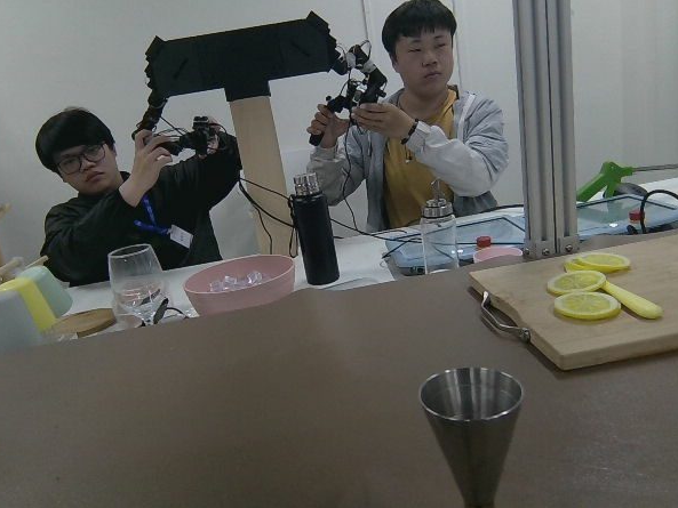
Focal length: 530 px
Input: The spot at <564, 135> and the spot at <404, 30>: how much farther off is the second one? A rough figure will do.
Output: 0.8 m
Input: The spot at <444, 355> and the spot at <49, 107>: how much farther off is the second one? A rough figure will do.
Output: 1.9 m
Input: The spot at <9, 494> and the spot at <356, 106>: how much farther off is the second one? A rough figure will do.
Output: 1.0 m
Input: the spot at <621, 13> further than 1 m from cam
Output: yep
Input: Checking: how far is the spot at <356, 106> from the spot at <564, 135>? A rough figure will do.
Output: 0.8 m
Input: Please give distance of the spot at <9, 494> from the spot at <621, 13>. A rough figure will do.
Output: 3.0 m
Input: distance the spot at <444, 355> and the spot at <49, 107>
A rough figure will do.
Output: 2.4 m
